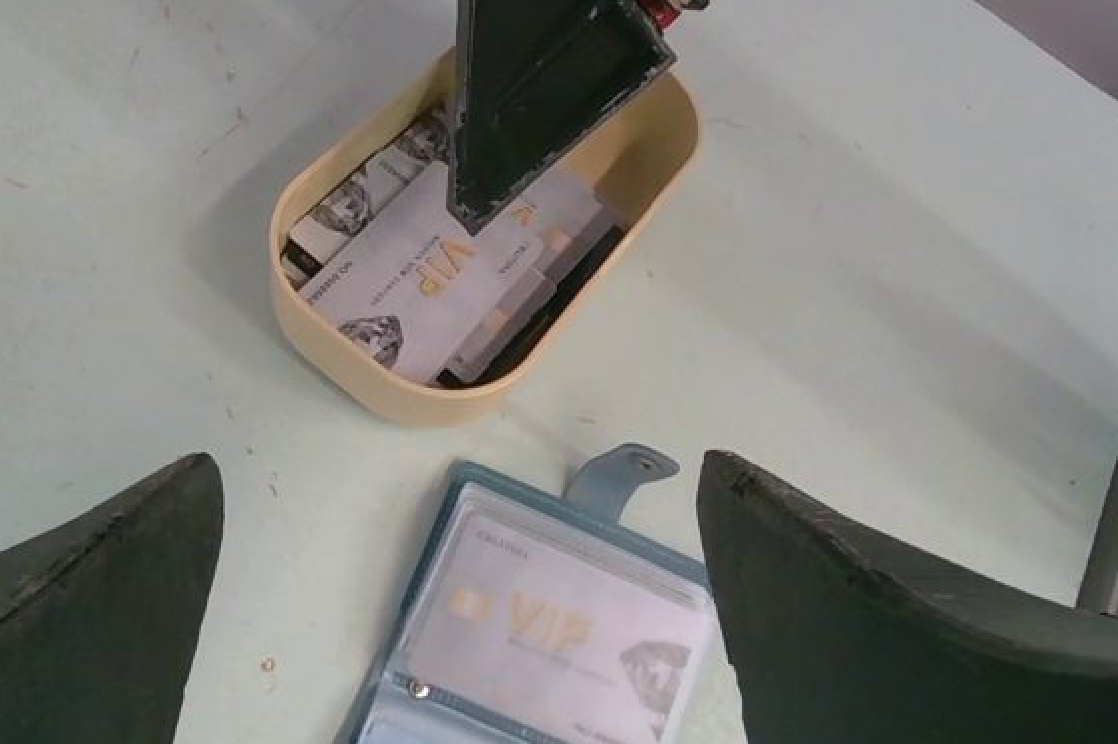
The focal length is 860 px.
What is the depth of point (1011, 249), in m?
0.420
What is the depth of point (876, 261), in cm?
39.5
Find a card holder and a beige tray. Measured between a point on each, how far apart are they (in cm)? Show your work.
Card holder: pixel (518, 713), depth ≈ 26.9 cm
Beige tray: pixel (629, 160), depth ≈ 36.1 cm
Gap in the image plane ≈ 20.3 cm
Depth gap = 36.1 − 26.9 = 9.2 cm
Distance = √(gap in the image plane² + depth gap²) = √(20.3² + 9.2²) = 22.3 cm
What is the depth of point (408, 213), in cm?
31.5
